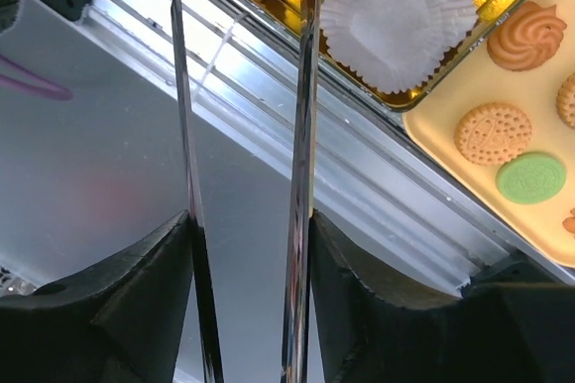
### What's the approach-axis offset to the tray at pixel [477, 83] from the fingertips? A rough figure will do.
0.14 m along the approach axis.

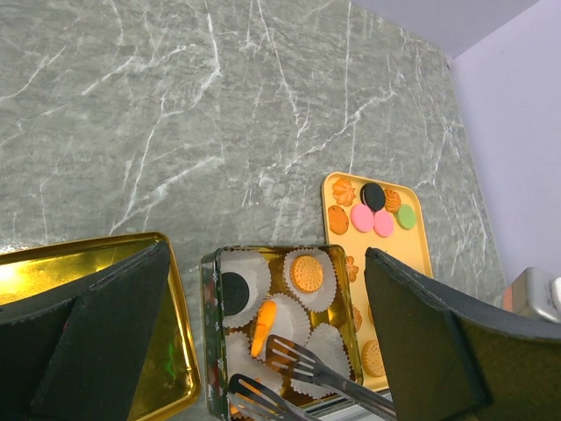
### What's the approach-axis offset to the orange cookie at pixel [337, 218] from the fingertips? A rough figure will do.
0.23 m along the approach axis.

